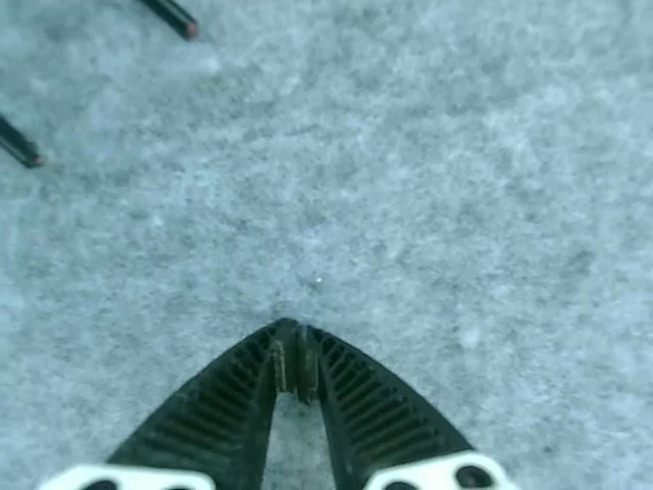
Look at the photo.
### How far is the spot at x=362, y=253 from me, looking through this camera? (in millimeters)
111mm

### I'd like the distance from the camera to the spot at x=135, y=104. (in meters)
0.102m

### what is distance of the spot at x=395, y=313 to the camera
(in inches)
4.5in

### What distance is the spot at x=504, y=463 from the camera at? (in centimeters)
12.6cm

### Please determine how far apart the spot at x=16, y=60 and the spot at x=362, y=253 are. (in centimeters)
8.8cm

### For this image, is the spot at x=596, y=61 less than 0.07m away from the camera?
no

